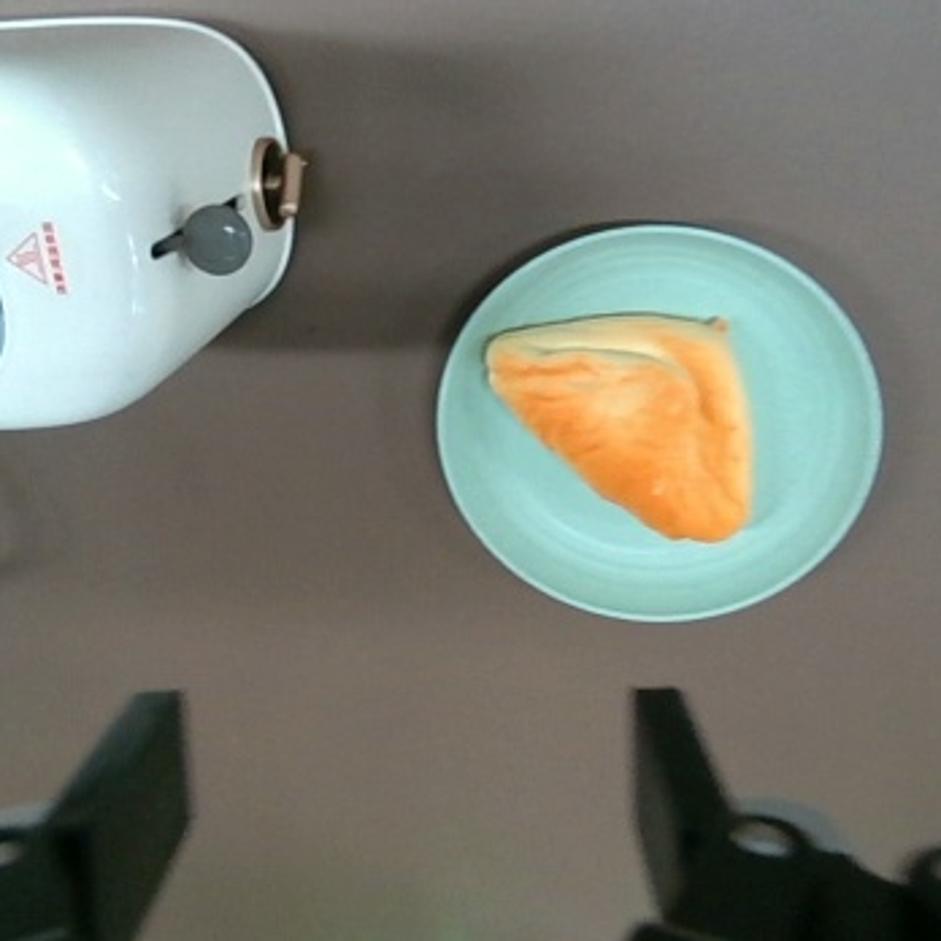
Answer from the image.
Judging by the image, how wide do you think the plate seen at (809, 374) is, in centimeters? About 20.4 cm, judging by the image.
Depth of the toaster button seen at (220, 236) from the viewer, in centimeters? Close to 35.1 cm.
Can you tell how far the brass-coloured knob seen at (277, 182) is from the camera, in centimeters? I'd say 43.9 cm.
